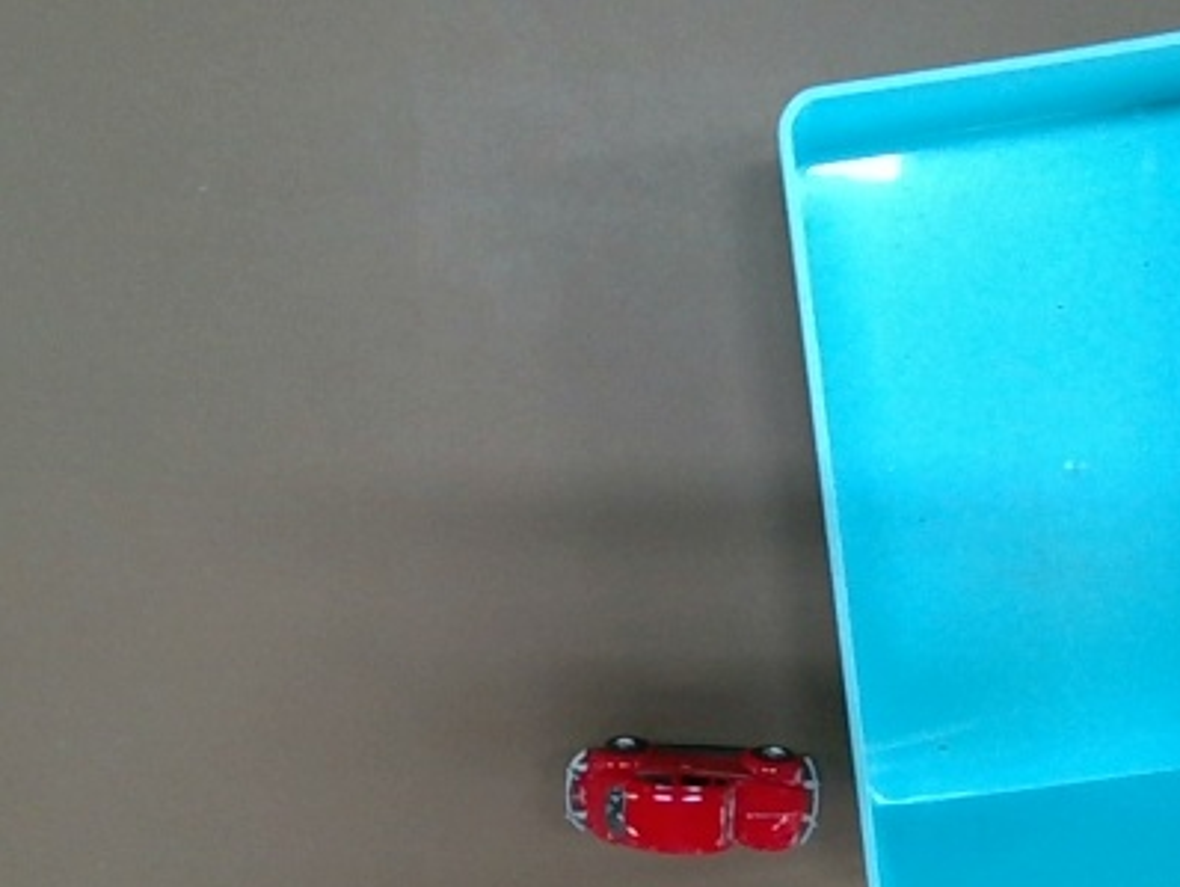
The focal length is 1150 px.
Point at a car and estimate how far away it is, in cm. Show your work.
Position in the image: (647, 796)
Edges: (566, 789), (818, 805)
Size in the image = √((818 − 566)² + (805 − 789)²) = 253 px
True size ≈ 11.6 cm
Distance = focal length × true size / size in the image = 1150 × 11.6 / 253 = 52.7 cm
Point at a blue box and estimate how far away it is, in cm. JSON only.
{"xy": [1154, 301], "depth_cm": 49.4}
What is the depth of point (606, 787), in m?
0.523
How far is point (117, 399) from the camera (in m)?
0.514
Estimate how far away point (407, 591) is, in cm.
53.1
